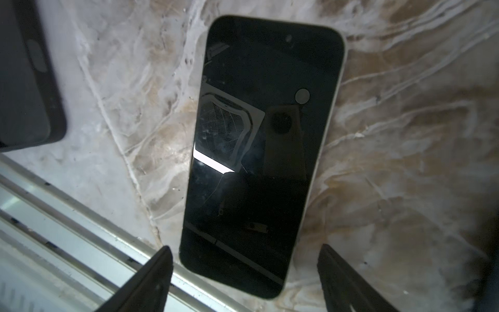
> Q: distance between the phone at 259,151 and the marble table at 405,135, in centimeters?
7.6
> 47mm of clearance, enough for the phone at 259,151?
no
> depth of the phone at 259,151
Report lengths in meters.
0.100
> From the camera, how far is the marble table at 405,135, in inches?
3.6
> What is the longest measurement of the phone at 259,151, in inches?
6.0
